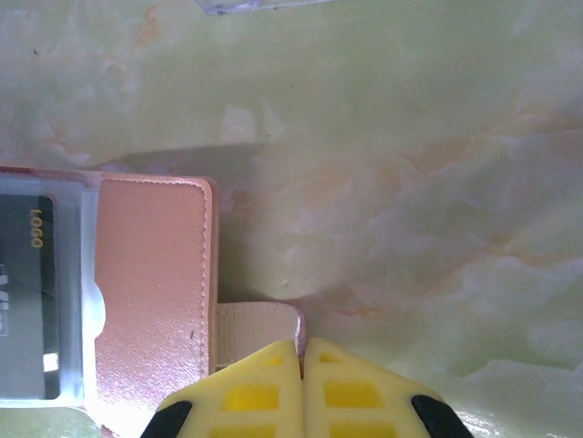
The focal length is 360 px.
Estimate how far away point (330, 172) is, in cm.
11.1
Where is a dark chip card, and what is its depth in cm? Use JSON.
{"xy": [29, 315], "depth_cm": 13.4}
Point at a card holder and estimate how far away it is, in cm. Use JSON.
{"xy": [144, 330], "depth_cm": 11.5}
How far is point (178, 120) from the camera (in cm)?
13.1
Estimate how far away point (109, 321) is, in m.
0.12
